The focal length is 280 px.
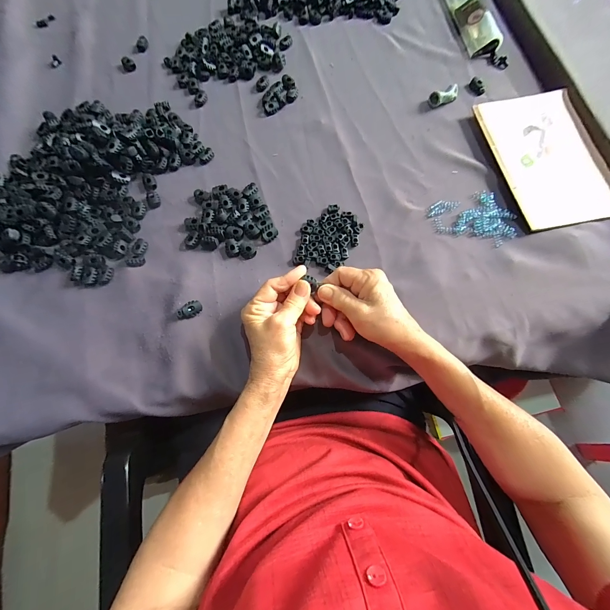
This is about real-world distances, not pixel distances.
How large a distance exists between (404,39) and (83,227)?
0.58 metres

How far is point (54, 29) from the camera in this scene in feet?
1.60

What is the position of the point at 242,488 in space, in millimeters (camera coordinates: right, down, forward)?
(-60, 173, 269)

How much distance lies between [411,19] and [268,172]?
0.40m

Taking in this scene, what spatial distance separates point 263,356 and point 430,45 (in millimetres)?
582

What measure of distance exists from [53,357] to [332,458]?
332mm

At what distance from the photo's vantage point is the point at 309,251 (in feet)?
1.18

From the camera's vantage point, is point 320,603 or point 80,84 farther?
point 80,84

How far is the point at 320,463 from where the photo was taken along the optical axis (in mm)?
286

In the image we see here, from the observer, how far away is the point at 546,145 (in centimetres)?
41.0

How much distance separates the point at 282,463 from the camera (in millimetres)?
297

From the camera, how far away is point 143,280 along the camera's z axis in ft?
1.15

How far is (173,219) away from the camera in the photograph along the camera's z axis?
0.38 m

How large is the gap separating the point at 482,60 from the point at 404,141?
0.727 ft

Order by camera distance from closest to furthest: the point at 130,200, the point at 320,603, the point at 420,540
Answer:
the point at 320,603 < the point at 420,540 < the point at 130,200

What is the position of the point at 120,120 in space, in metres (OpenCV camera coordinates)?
(-0.269, -0.269, 0.416)

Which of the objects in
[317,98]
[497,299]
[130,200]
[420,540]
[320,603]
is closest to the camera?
[320,603]

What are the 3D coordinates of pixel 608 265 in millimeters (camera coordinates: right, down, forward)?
(380, -49, 356)

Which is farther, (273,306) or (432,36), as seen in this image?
(432,36)

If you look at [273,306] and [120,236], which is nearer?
[273,306]

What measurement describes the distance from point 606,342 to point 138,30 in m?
0.85

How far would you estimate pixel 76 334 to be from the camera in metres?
0.33

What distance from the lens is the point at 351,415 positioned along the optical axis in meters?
0.37
